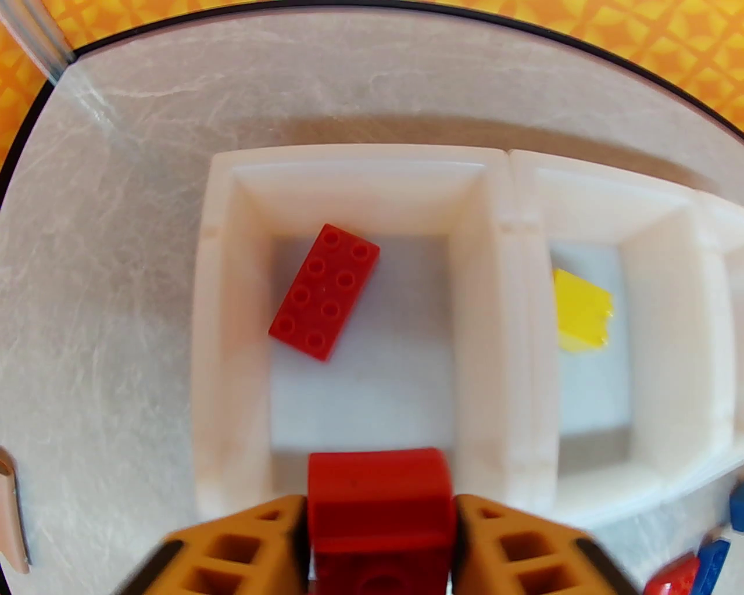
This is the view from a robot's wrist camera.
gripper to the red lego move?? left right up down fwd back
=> left 1.2 cm, up 0.4 cm and forward 11.3 cm
